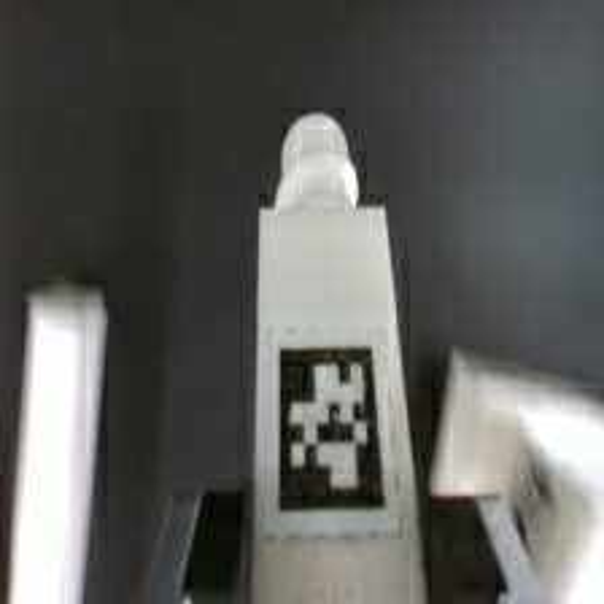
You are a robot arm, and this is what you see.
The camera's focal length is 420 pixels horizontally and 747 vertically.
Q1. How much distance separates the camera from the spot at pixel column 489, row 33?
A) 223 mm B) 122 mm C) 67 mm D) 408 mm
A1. A)

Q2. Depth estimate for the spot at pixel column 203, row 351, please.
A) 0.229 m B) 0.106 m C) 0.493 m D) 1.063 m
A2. A)

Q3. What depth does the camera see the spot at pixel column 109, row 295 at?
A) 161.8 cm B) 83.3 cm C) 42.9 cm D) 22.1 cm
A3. D)

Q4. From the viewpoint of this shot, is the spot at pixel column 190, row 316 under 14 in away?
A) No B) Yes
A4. B)

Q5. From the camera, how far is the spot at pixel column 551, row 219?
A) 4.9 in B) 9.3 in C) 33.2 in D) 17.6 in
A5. B)

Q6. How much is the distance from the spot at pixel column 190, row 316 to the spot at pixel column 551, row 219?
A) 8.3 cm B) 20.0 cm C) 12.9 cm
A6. B)

